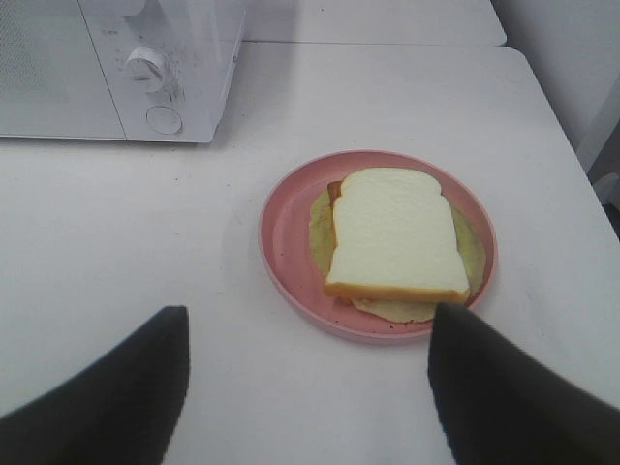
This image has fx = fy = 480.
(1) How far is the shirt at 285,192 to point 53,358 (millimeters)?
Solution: Can't see any shirt
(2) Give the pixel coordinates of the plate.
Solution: 286,233
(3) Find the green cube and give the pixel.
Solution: Green cube not found
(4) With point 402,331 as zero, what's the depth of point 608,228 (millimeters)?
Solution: 81 millimeters
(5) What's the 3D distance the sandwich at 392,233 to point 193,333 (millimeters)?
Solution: 182 millimeters
